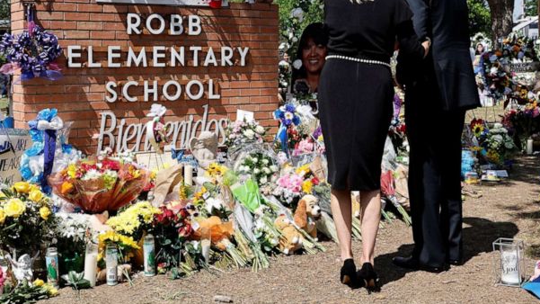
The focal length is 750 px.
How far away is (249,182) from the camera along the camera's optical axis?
5.44 metres

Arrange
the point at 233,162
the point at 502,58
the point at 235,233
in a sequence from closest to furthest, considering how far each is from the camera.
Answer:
the point at 235,233, the point at 233,162, the point at 502,58

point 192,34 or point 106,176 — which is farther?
point 192,34

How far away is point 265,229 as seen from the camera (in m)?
4.97

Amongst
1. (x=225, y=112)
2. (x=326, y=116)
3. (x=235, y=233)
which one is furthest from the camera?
(x=225, y=112)

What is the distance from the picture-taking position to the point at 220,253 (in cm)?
477

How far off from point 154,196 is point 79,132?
168 centimetres

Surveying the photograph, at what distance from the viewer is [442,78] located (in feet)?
14.7

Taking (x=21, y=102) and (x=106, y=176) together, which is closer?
(x=106, y=176)

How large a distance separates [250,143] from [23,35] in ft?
6.93

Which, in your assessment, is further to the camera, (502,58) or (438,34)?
(502,58)

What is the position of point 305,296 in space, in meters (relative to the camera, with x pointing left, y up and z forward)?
(-0.19, -0.78, 4.12)

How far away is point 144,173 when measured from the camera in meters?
4.95

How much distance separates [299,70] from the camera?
26.6 feet

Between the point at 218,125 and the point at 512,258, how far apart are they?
3.77m

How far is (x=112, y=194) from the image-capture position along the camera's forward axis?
4706 millimetres

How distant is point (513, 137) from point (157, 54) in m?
5.42

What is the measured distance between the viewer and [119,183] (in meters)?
4.71

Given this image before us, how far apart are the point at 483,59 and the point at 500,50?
25 centimetres

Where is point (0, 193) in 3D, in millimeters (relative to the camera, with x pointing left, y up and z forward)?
(1518, -238, 4115)

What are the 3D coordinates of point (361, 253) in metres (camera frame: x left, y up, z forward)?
(-0.55, -0.61, 4.63)

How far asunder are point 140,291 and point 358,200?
2.21 m

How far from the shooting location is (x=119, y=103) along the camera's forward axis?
682 cm
